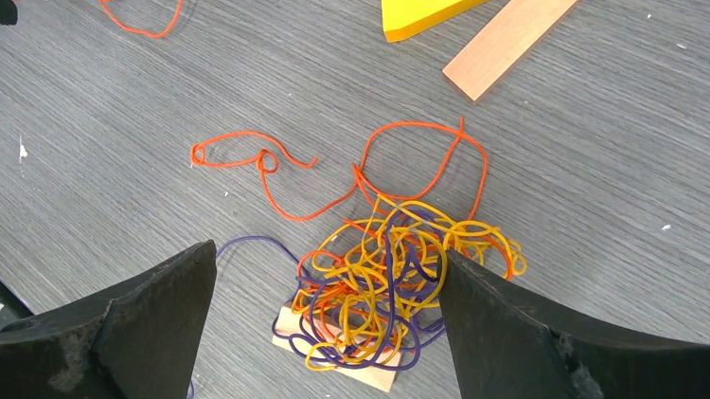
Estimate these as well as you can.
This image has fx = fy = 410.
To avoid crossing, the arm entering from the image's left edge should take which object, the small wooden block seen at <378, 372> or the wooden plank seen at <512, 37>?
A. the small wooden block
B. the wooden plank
A

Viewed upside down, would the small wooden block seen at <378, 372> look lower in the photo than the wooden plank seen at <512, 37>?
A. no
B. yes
A

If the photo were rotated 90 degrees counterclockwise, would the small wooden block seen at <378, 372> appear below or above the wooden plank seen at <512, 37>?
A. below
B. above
A

